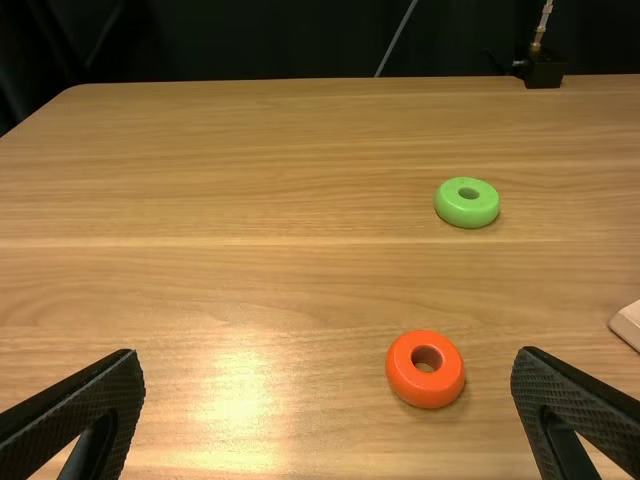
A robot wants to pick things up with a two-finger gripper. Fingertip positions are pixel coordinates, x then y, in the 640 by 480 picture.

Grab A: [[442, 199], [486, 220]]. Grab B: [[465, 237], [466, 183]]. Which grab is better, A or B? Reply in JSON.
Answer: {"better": "B", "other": "too_narrow"}

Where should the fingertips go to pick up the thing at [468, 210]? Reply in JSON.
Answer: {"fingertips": [[422, 199], [510, 218]]}

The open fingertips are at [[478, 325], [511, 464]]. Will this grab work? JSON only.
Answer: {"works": false, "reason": "misses"}

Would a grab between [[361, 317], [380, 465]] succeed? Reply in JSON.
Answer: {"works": false, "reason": "slips"}

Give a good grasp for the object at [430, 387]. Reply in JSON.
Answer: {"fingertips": [[367, 356], [480, 397]]}

